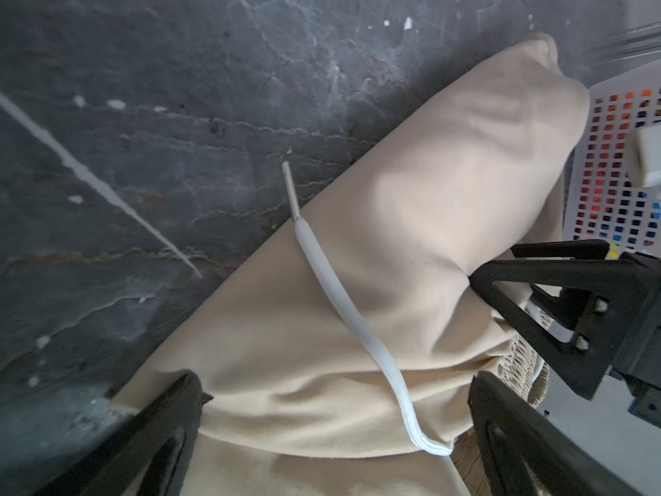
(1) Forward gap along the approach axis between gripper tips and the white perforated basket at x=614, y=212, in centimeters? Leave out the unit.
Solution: 26
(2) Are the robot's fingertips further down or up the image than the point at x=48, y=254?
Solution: down
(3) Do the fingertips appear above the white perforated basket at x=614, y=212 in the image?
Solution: no
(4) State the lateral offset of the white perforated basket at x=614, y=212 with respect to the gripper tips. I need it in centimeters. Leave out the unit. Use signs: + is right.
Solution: +36
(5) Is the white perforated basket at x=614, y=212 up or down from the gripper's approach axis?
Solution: down
